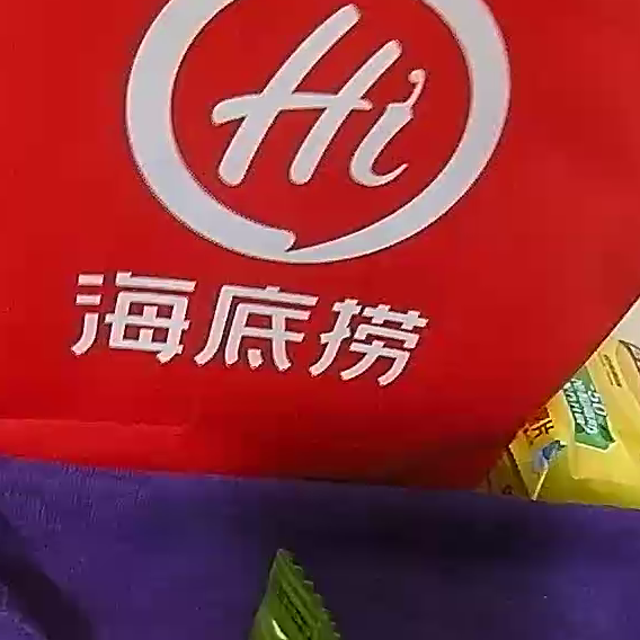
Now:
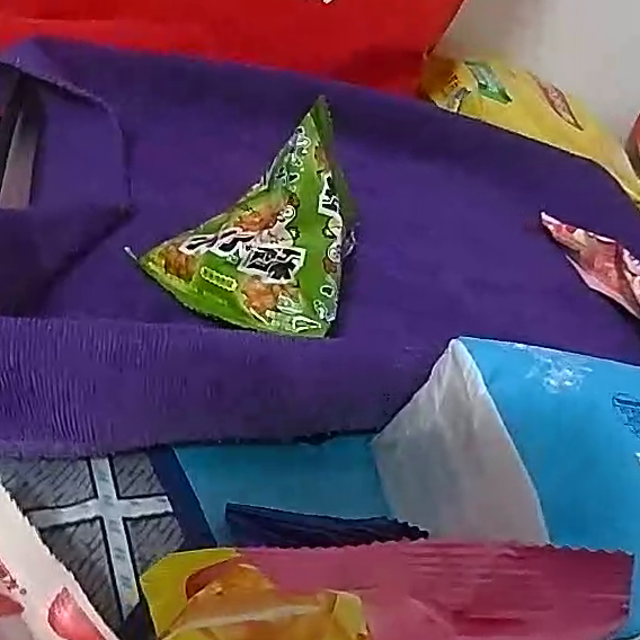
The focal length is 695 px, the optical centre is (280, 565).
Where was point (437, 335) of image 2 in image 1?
out of view
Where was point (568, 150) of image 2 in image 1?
out of view
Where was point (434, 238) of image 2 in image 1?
out of view
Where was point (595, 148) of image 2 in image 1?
out of view
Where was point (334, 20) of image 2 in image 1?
[392, 406]
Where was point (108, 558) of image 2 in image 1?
out of view
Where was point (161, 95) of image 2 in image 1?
[126, 546]
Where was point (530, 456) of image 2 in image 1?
out of view
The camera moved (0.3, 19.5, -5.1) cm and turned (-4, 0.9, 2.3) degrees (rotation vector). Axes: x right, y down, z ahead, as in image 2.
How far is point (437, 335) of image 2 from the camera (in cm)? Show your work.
Match in image 1: out of view, so can't triangulate
Estimated depth ≈ 24.2 cm
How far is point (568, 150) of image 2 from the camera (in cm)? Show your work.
Match in image 1: out of view, so can't triangulate
Estimated depth ≈ 34.4 cm
